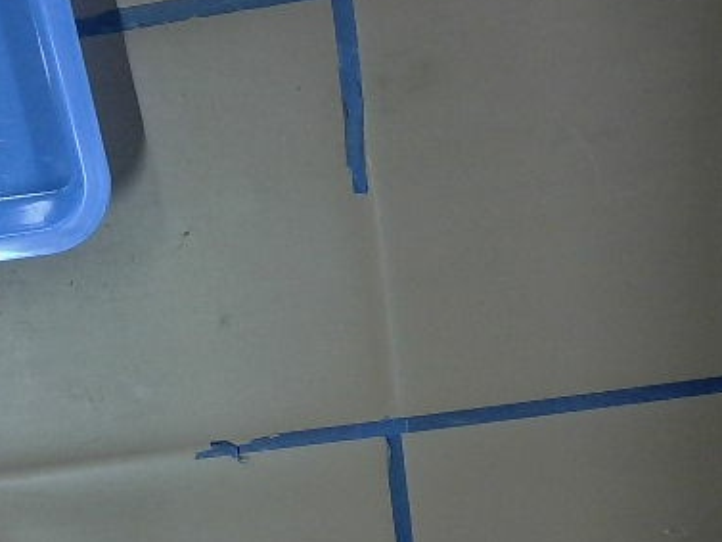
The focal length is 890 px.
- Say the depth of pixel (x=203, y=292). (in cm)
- 46.2 centimetres
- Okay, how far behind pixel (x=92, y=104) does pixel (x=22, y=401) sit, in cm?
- 8.9 centimetres
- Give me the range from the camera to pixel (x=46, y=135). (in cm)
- 42.5 centimetres
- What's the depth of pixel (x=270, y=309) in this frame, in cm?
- 46.8 centimetres
